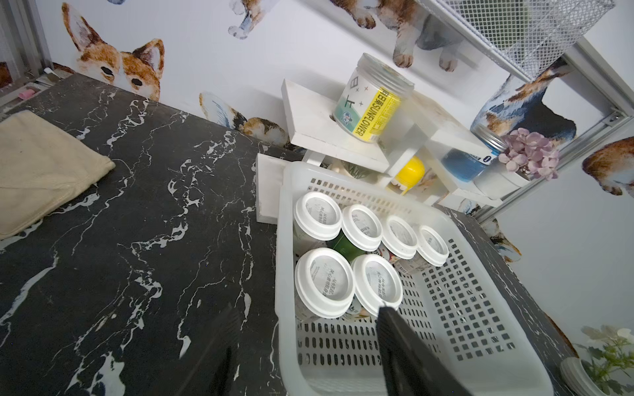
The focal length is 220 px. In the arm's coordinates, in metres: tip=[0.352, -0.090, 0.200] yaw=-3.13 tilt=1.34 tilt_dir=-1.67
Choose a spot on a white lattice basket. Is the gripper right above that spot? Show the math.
White lattice basket: pixel (281, 240)
Spot straight below the gripper: (222, 395)
Error right in the picture: about 0.009 m
Error up in the picture: about 0.099 m
Picture right, in the arm's axes = (cos(yaw), sin(yaw)) = (cos(-3.13), sin(-3.13)) = (-1.000, -0.012)
Picture up, in the arm's axes = (-sin(yaw), cos(yaw)) = (0.012, -1.000)
Move = error right * picture right + error up * picture up = 0.009 * (-1.000, -0.012) + 0.099 * (0.012, -1.000) = (-0.008, -0.099) m
New position = tip + move = (0.352, -0.090) + (-0.008, -0.099) = (0.344, -0.189) m
Length of the move = sqrt((-0.008)^2 + (-0.099)^2) = 0.099 m
Lined up (within 0.02 m)? 0.099 >= 0.02, so no
